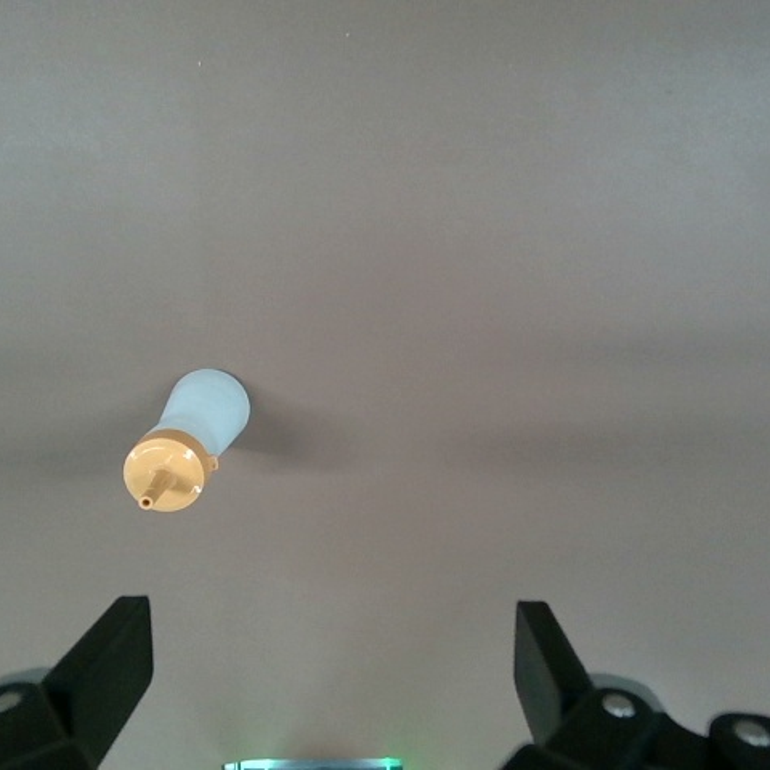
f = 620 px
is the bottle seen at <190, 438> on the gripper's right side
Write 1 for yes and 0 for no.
0
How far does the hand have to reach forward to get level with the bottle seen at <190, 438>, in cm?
25 centimetres.
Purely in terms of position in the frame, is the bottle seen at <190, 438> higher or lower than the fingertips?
Higher.
